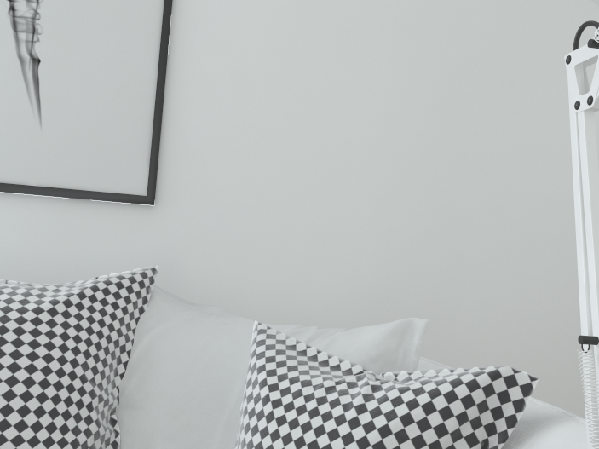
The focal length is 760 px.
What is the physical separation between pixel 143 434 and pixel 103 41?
93 cm

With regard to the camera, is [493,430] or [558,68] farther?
[558,68]

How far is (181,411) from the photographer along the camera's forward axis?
123 centimetres

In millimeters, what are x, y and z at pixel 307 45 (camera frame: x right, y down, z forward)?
(18, -434, 1829)

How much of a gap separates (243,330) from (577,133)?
85 cm

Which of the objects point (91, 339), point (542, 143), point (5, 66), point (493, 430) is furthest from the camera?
point (542, 143)

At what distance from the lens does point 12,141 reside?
168cm

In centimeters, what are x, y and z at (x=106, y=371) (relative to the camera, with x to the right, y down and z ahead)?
(-32, 24, 124)

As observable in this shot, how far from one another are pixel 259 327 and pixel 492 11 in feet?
3.81

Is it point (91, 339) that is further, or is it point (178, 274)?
point (178, 274)

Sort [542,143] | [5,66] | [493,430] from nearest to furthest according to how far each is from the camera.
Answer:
[493,430] → [5,66] → [542,143]

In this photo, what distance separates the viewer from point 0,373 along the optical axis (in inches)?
44.9

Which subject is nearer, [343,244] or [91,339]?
[91,339]

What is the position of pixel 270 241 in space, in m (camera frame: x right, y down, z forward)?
(-0.07, 0.04, 1.79)

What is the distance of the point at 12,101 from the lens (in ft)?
5.53

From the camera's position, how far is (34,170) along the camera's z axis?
1.69 metres

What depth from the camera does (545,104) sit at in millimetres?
1939

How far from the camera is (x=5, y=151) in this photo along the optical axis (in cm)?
168

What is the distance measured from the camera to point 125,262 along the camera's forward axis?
173 cm

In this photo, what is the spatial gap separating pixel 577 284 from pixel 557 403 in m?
0.30

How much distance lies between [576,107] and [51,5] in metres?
1.44

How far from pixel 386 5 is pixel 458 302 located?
76 centimetres

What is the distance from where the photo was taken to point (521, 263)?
6.26ft
